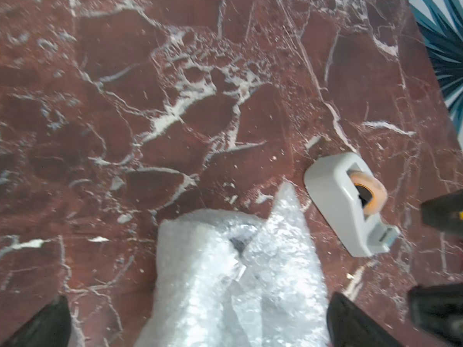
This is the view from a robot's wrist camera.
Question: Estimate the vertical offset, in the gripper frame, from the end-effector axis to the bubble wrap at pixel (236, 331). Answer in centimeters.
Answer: down 8.0 cm

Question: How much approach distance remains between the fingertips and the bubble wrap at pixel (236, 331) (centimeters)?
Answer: 3.9 cm

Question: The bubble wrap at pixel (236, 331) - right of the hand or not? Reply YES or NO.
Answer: YES

